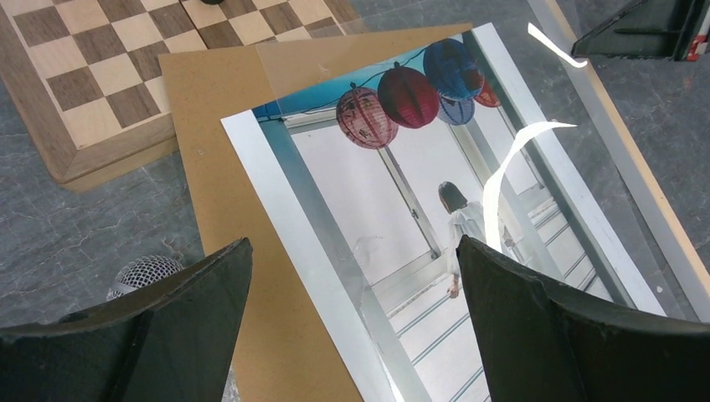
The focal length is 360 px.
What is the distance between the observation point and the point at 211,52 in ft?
0.986

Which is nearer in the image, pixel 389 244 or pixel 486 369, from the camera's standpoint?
pixel 486 369

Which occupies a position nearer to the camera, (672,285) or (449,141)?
(449,141)

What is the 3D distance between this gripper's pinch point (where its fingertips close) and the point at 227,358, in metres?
0.061

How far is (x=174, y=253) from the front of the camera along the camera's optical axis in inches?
11.02

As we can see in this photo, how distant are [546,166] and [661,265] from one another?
0.165m

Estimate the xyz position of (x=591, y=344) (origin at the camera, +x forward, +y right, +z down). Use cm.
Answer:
(6.6, 4.2, 2.6)

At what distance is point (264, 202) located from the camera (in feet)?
0.934

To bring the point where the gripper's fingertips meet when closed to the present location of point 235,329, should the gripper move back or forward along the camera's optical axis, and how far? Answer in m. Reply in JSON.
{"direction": "back", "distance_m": 0.021}

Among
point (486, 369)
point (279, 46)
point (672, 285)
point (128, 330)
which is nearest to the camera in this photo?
point (128, 330)

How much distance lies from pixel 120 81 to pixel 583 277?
44.0cm

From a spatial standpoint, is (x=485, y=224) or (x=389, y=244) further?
(x=485, y=224)

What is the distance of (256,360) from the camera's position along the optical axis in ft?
0.845

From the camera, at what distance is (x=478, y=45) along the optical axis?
37.5 cm

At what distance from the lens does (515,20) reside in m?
0.434

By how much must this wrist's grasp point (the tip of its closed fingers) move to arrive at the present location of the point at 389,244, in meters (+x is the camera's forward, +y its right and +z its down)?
(0.154, 0.026, 0.016)

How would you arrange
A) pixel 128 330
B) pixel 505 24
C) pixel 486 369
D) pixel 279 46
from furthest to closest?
1. pixel 505 24
2. pixel 279 46
3. pixel 486 369
4. pixel 128 330

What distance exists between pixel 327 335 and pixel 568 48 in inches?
16.18

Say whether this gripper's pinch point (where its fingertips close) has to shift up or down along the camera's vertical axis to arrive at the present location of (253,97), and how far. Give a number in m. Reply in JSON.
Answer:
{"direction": "up", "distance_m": 0.105}

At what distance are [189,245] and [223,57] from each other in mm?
158

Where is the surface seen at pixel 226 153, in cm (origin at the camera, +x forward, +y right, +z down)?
(28.5, -10.6, -3.8)

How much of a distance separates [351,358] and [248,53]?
26.3cm

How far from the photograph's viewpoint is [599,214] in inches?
14.48

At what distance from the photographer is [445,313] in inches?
11.87

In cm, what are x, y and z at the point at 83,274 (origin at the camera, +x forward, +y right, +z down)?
(26.3, -20.3, 5.3)

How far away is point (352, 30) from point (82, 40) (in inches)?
8.87

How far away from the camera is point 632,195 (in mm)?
395
